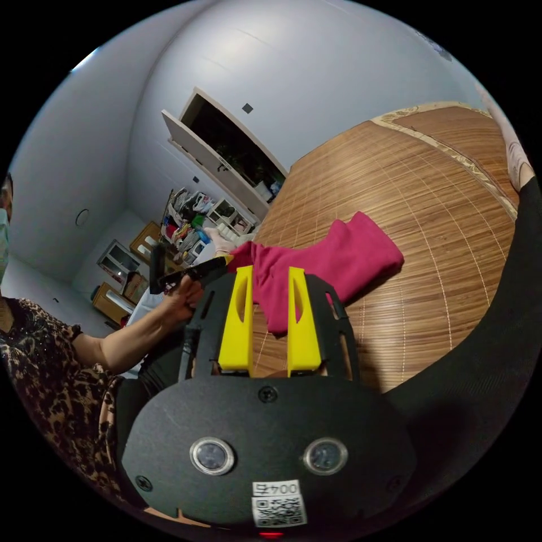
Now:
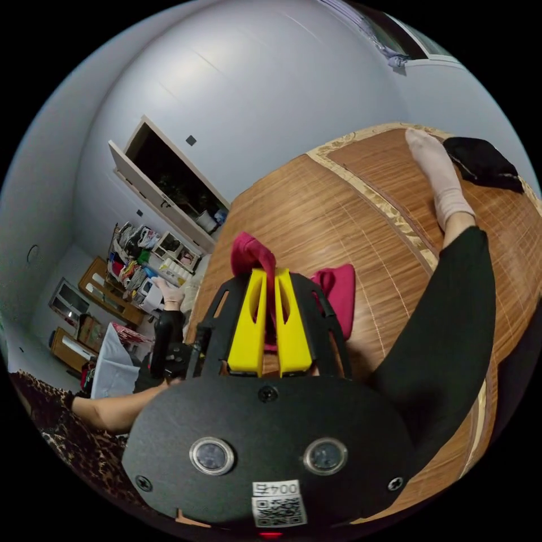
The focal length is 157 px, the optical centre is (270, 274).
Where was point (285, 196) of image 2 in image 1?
[352, 151]
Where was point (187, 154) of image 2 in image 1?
[244, 122]
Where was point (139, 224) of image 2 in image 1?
[195, 190]
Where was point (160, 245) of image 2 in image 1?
[215, 210]
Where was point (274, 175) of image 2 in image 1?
[338, 138]
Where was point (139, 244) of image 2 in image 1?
[194, 208]
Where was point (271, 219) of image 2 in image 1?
[338, 169]
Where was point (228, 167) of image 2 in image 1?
[287, 135]
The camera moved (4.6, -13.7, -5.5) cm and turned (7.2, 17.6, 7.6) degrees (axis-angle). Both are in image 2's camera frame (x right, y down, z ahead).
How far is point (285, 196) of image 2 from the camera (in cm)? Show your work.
Match in image 1: (352, 151)
Lens distortion: too large to triangulate
Depth ≈ 80.0 cm
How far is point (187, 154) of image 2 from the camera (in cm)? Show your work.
Match in image 1: (244, 122)
Lens distortion: too large to triangulate
Depth ≈ 152.8 cm
